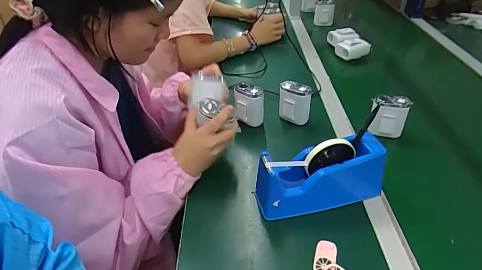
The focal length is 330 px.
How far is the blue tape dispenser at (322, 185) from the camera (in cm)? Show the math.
Edges: (255, 188), (384, 164)
Real size ≈ 21.2 cm
Size in the image = √((384 − 255)² + (188 − 164)²) = 131 px
Distance from the camera = focal length × real size / size in the image = 330 × 21.2 / 131 = 53.4 cm
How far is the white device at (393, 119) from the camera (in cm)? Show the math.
Edges: (372, 103), (413, 103)
Real size ≈ 8.3 cm
Size in the image = 413 − 372 = 41 px
Distance from the camera = focal length × real size / size in the image = 330 × 8.3 / 41 = 66.8 cm
